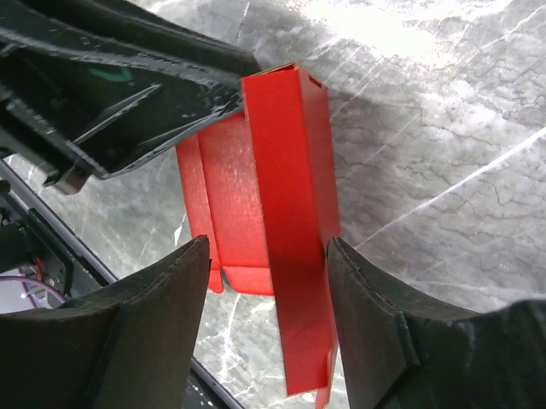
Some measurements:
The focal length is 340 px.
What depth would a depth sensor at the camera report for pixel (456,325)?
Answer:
About 4.2cm.
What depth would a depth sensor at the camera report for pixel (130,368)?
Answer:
About 7.1cm.
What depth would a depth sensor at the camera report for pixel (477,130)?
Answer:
About 16.8cm.
